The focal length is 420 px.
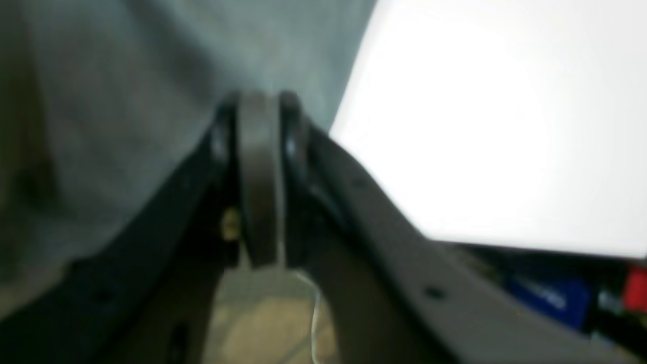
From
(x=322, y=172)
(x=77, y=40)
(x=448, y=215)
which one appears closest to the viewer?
(x=322, y=172)

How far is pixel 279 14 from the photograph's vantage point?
0.14 m

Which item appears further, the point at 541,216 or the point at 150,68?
the point at 541,216

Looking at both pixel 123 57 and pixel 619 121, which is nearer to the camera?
pixel 123 57

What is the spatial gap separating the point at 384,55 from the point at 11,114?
0.426 ft

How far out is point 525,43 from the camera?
165mm

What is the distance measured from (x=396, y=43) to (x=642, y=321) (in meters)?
0.19

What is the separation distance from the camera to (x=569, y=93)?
176 millimetres

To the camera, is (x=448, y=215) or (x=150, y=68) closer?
(x=150, y=68)

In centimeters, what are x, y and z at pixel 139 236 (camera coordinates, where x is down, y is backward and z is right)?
(0.9, -6.6, -3.0)

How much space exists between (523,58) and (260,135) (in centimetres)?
12.6

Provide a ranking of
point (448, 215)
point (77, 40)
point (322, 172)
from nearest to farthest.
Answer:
point (322, 172) → point (77, 40) → point (448, 215)

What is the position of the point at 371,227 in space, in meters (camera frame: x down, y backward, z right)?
(0.007, -0.072, 0.008)

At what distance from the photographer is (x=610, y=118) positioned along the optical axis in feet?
0.60

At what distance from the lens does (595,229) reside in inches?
7.87

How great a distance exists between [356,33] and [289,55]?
0.03m

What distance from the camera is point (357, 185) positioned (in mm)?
82

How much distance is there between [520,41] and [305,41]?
0.272ft

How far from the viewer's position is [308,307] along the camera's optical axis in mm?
1042

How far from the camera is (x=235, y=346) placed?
1.03 meters

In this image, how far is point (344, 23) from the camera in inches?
5.66

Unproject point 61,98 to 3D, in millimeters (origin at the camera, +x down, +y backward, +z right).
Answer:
(-28, -127, -86)
